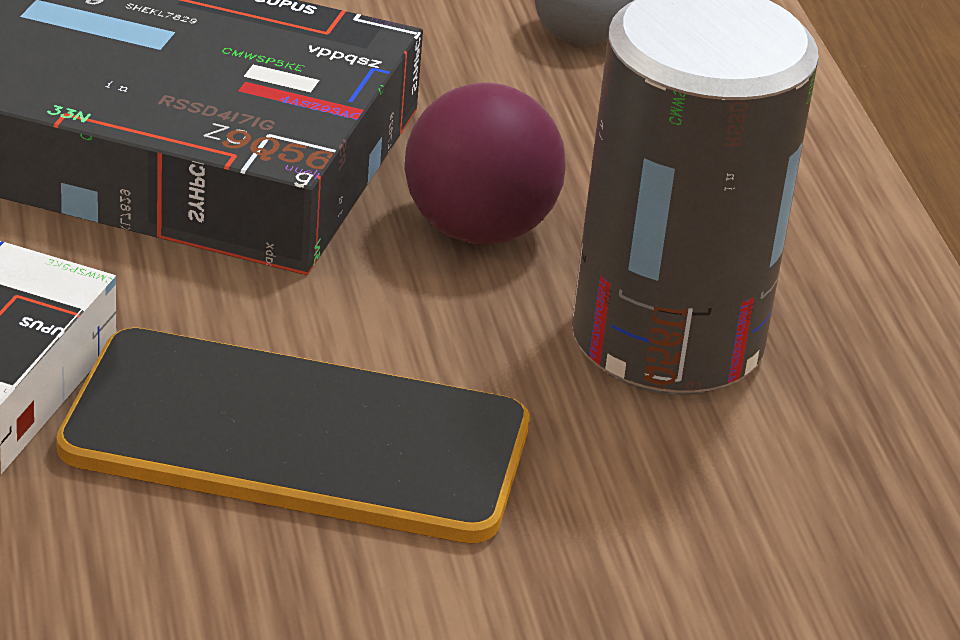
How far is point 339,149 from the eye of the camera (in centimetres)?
88.9

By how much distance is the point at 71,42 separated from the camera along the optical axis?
93.0 cm

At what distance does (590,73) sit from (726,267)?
21.5cm

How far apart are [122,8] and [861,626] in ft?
1.22

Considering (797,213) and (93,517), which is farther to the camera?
(797,213)

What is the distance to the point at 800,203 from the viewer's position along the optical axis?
3.120 feet

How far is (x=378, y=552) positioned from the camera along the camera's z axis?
2.548 feet

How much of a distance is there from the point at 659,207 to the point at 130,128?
197 millimetres

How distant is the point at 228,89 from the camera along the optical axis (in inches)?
35.95

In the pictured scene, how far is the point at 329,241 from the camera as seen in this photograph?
90.5 cm

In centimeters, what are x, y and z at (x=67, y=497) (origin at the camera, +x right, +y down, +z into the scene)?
(-12.6, 5.4, 78.5)

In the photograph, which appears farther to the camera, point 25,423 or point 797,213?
point 797,213

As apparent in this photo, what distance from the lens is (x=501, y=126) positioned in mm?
877

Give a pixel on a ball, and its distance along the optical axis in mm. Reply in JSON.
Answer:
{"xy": [485, 163], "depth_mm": 875}

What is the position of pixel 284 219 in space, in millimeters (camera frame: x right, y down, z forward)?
(-67, -34, 877)

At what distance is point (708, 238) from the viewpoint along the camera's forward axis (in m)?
0.81

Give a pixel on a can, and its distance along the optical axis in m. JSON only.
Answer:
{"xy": [691, 190], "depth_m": 0.799}

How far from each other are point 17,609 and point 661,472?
0.684 ft

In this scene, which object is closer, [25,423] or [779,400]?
[25,423]
